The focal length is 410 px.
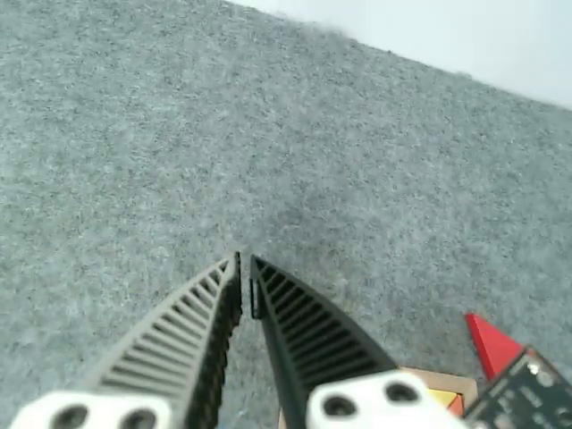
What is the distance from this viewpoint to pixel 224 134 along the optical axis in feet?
0.73

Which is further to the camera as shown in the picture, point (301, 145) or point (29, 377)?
point (301, 145)

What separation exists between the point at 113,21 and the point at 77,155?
0.08 metres

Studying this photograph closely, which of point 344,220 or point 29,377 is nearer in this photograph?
point 29,377

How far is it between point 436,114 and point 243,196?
0.14 meters

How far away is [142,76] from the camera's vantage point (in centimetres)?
22.2

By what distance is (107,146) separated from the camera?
0.683 feet

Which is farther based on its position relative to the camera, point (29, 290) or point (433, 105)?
point (433, 105)

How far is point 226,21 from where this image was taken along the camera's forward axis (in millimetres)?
243

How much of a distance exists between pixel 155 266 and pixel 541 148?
26.5 cm

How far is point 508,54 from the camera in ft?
0.93

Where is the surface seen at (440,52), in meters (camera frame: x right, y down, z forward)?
(0.110, -0.109, 0.277)

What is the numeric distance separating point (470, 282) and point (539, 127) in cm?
13.0

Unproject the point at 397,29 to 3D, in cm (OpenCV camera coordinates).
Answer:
(7.8, -12.0, 26.7)

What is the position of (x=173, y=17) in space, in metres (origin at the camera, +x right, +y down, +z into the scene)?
(-0.060, -0.113, 0.236)

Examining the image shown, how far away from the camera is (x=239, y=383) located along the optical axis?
194 mm

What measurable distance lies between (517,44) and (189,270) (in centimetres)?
26.5

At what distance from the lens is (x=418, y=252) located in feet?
0.78

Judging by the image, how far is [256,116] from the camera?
23.0cm

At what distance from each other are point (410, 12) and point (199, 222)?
0.19m

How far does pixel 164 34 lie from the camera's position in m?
0.23
